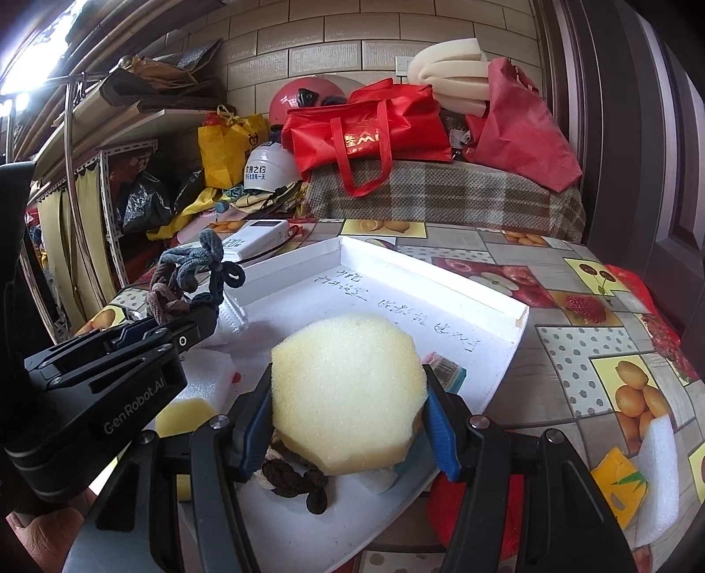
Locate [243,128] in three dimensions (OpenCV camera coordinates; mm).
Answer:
(-339, -548, 705)

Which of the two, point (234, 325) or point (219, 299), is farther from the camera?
point (234, 325)

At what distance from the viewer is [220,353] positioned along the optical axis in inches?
7.42

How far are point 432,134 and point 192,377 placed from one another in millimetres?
646

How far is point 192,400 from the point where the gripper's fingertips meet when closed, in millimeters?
102

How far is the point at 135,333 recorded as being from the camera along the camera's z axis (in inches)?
4.73

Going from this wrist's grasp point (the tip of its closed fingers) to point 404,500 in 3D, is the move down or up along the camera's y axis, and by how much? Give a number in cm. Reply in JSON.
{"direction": "down", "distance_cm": 7.4}

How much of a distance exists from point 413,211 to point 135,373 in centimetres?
63.8

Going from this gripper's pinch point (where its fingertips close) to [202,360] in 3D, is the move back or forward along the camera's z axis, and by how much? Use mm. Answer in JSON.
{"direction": "forward", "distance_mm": 52}

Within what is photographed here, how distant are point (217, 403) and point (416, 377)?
134 mm

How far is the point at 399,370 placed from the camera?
0.321 ft

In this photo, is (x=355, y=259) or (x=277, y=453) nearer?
(x=277, y=453)

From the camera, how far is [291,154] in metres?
0.703

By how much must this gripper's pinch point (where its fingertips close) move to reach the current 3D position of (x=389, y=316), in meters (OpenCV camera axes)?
(0.038, -0.020, 0.136)

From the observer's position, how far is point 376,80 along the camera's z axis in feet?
2.339

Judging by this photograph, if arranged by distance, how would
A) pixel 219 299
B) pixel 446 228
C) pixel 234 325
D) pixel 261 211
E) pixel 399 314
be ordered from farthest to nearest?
pixel 261 211 > pixel 446 228 > pixel 399 314 > pixel 234 325 > pixel 219 299

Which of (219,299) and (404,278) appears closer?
(219,299)

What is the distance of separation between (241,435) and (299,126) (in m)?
0.691

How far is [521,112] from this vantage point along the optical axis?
430 mm

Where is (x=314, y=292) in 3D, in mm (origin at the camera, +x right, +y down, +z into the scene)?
(-39, -7, 305)

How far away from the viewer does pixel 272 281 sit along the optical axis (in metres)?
0.300

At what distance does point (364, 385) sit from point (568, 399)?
0.643 ft

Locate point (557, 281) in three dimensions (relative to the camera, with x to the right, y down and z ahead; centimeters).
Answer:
(30.9, -2.6, 31.7)

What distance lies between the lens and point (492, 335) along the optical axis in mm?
231

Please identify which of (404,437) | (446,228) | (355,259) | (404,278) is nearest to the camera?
(404,437)

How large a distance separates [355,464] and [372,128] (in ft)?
2.052

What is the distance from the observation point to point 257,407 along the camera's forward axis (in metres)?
0.083
